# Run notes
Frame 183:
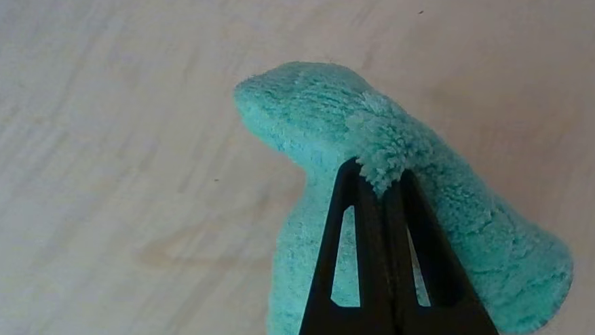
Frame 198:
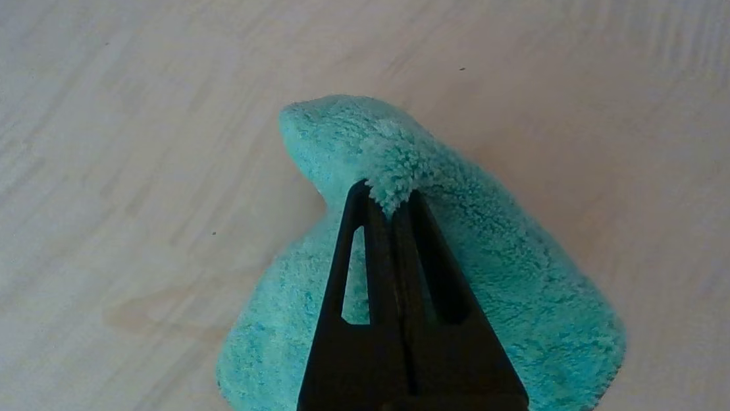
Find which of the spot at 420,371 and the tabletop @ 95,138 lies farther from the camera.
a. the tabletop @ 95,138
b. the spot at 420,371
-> a
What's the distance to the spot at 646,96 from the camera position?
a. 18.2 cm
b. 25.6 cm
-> b
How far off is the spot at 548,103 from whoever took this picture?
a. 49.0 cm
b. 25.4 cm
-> b
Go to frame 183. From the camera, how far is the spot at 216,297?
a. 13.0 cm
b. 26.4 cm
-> b
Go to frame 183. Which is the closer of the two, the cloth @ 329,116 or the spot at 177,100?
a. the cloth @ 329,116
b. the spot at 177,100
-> a
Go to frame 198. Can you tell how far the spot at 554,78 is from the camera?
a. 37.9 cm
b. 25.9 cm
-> b
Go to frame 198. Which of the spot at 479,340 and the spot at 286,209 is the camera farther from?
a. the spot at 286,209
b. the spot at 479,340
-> a
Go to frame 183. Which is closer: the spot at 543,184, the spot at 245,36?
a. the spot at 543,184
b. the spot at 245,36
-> a
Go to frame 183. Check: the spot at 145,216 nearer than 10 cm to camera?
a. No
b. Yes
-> a
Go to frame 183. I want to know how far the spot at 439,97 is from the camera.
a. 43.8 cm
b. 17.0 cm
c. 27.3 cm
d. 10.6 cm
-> c
